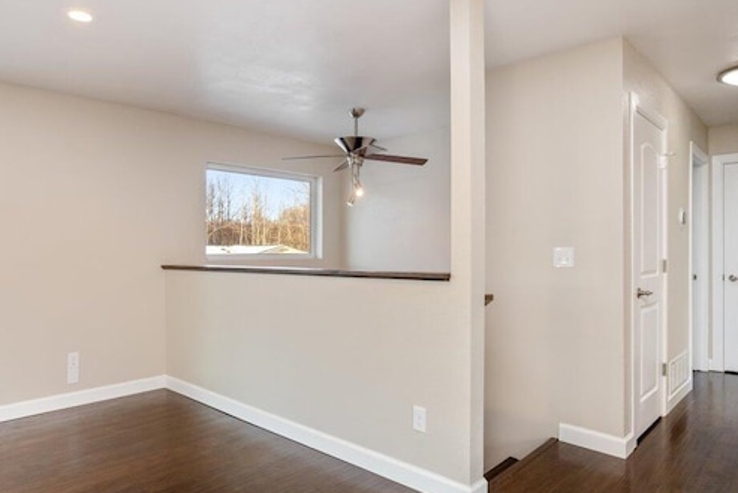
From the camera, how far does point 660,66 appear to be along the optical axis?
3310 millimetres

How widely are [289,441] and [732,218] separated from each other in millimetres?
4539

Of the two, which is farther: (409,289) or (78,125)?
(78,125)

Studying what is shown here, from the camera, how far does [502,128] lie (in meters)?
3.30

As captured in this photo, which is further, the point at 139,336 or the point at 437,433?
the point at 139,336

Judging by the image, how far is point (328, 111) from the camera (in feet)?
14.5

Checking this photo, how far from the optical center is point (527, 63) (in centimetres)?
319

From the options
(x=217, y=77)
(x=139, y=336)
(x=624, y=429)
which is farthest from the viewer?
(x=139, y=336)

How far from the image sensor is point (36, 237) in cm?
364

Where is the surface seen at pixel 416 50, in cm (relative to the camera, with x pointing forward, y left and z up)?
(306, -29, 120)

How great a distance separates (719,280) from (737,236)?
0.45 metres

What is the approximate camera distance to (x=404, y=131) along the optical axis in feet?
17.2

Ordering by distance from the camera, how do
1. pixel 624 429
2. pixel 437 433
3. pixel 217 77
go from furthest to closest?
pixel 217 77 → pixel 624 429 → pixel 437 433

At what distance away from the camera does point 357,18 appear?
264cm

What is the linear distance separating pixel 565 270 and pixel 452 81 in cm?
138

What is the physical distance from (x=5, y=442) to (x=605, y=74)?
166 inches

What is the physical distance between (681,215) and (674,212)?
0.82 ft

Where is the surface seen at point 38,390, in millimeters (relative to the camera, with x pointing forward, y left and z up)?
(3622, 2425, -1054)

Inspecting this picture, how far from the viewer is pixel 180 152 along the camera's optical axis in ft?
14.7

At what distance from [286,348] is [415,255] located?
95.7 inches

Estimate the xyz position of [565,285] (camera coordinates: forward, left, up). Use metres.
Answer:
(3.01, -1.18, -0.24)

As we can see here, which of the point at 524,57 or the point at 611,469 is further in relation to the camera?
the point at 524,57

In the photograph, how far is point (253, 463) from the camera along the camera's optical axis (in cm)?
275
